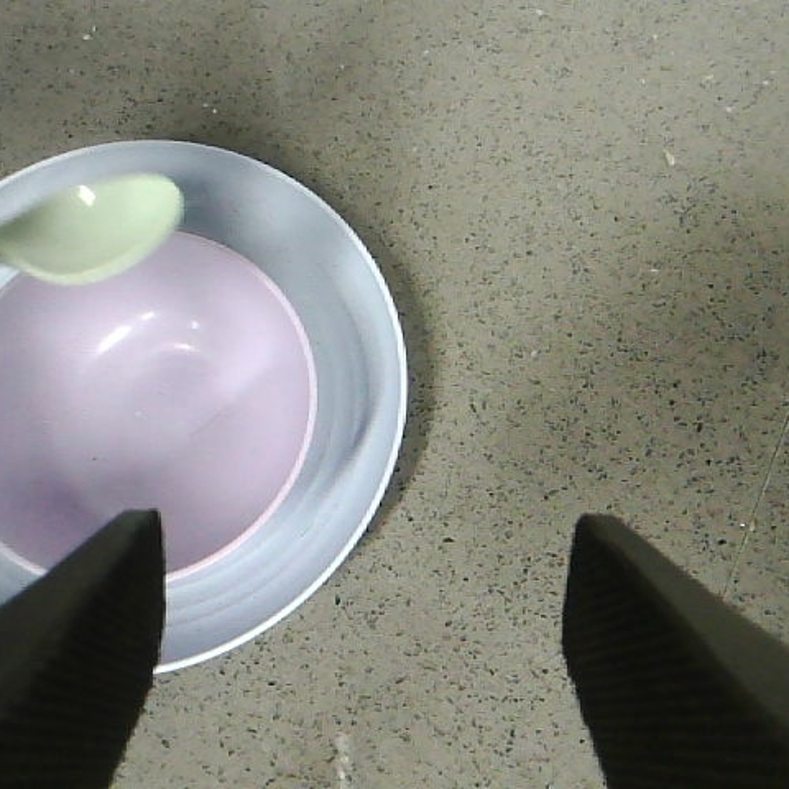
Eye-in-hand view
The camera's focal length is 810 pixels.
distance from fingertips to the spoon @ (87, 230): 16 cm.
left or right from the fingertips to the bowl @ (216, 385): Left.
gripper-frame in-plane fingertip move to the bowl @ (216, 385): Left: 6 cm, down: 6 cm.
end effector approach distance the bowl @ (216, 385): 22 cm.
